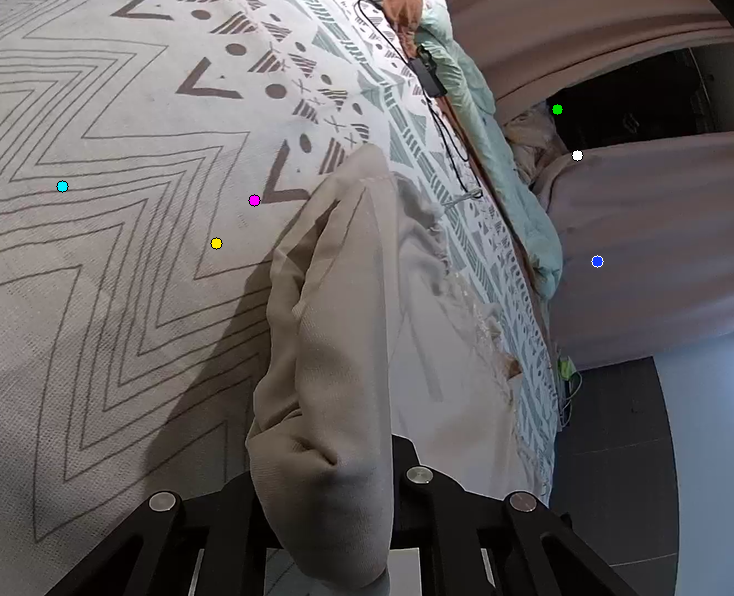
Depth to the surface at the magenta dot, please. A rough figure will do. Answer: 15cm
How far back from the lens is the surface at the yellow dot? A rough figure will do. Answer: 13cm
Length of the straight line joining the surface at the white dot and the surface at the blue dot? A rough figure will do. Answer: 58cm
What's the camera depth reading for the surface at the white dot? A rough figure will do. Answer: 120cm
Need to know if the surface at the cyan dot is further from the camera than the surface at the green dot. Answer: no
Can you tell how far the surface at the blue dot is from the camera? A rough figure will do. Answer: 147cm
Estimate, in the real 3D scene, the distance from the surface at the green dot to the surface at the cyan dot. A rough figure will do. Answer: 207cm
